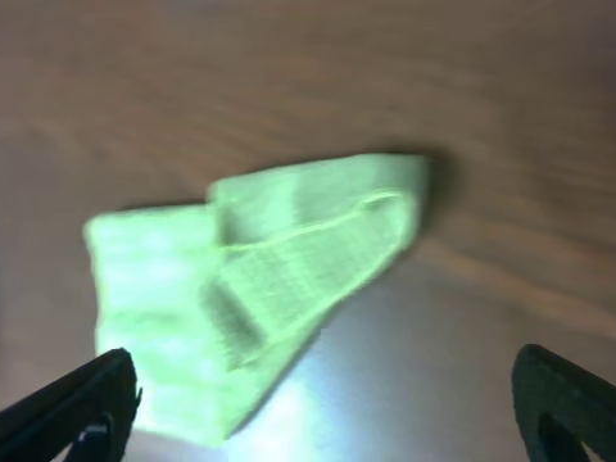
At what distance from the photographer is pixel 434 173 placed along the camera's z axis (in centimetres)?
25.1

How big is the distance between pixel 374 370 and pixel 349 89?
0.595 ft

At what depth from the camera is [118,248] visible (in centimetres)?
32.4

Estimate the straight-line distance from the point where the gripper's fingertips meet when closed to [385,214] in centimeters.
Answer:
16.1

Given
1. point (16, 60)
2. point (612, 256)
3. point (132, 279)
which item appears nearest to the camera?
point (612, 256)

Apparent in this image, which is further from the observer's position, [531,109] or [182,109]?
[182,109]

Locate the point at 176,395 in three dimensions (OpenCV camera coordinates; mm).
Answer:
(-96, 121, 306)

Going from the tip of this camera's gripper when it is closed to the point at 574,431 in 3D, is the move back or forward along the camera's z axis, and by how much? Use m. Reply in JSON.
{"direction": "back", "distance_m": 0.022}

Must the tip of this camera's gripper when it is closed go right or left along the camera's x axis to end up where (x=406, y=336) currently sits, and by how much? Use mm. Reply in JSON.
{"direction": "right", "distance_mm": 57}

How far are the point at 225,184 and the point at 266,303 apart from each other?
88 millimetres

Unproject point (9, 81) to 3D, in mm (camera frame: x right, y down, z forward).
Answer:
(-290, -145, 406)

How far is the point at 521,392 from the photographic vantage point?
0.091 meters

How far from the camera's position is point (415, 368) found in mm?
246

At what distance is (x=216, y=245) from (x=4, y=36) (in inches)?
13.33

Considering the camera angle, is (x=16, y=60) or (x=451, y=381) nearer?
(x=451, y=381)

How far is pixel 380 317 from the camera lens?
0.841 feet

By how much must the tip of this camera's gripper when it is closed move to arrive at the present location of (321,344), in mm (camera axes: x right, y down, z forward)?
(7, 39, 174)

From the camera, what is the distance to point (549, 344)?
0.221 m

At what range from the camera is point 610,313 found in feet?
0.696

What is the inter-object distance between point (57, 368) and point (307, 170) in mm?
274

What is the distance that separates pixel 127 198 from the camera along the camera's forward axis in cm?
33.8

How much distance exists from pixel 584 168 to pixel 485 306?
0.092 m

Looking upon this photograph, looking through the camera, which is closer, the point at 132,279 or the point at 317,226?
the point at 317,226

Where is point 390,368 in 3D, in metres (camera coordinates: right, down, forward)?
(0.050, 0.084, 0.252)

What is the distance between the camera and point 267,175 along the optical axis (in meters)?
0.282

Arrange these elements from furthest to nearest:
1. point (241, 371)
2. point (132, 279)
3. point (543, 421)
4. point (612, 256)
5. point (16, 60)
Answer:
point (16, 60)
point (132, 279)
point (241, 371)
point (612, 256)
point (543, 421)

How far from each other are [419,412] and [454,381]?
2.9 centimetres
